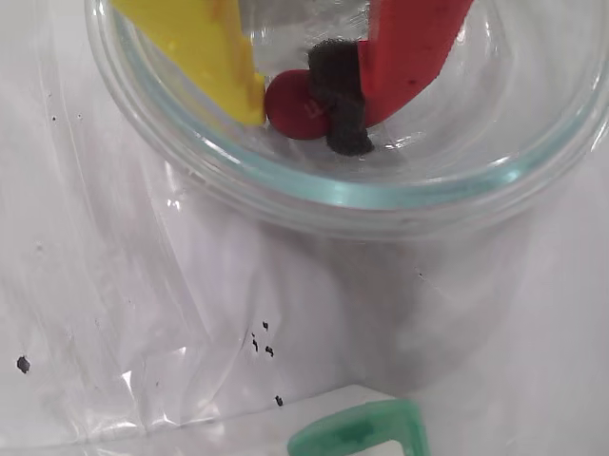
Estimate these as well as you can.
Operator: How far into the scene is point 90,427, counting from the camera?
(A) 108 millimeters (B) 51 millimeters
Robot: A
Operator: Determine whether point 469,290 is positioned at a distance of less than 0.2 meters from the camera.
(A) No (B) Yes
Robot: B
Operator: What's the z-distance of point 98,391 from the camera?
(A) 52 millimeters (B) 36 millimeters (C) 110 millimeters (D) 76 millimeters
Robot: C
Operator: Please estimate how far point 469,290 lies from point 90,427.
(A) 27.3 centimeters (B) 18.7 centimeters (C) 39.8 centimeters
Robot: B
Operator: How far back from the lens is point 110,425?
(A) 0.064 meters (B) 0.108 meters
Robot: B
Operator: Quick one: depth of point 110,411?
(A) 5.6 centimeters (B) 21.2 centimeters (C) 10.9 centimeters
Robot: C
